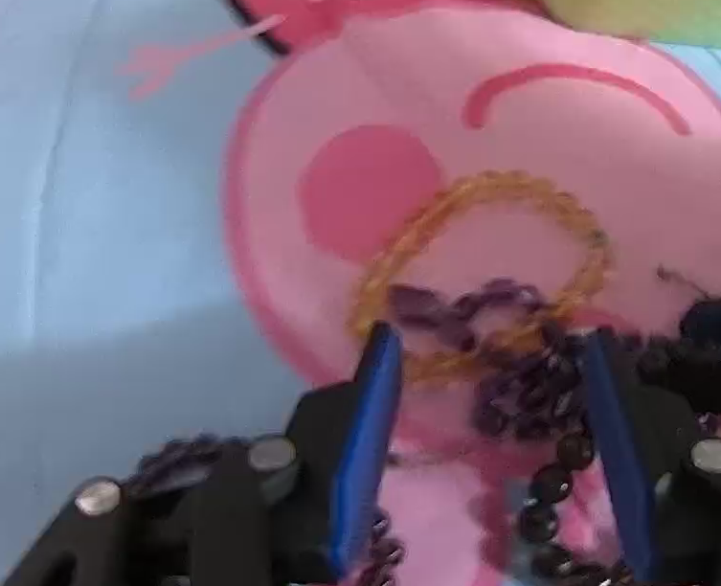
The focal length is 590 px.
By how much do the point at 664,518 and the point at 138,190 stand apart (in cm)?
15.9

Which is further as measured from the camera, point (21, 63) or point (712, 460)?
point (21, 63)

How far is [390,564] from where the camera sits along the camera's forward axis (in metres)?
0.117

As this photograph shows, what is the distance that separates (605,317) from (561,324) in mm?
12

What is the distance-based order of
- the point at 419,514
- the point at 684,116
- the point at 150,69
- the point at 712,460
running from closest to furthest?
1. the point at 712,460
2. the point at 419,514
3. the point at 684,116
4. the point at 150,69

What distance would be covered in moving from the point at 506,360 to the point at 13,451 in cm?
13.0

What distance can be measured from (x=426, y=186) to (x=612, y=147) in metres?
0.061

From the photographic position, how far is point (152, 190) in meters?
0.168

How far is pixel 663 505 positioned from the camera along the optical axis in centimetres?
6.8

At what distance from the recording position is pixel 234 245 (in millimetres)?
158

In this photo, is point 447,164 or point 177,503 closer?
point 177,503

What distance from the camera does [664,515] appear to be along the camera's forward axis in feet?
0.218

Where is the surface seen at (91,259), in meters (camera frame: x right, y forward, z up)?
(-0.078, 0.158, 0.007)

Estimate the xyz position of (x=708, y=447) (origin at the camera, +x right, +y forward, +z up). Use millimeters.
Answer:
(48, 72, -24)

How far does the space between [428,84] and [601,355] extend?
11.5 cm

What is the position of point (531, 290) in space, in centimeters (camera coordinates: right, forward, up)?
(4.4, 14.7, 0.0)

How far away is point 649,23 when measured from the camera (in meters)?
0.184

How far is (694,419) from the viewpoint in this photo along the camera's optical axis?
0.081 m

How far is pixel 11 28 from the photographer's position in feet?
0.714

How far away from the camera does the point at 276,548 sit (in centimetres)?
7.2

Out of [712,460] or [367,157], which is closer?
[712,460]

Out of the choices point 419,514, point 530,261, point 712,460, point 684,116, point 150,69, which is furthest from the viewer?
point 150,69

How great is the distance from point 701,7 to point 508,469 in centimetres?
17.3
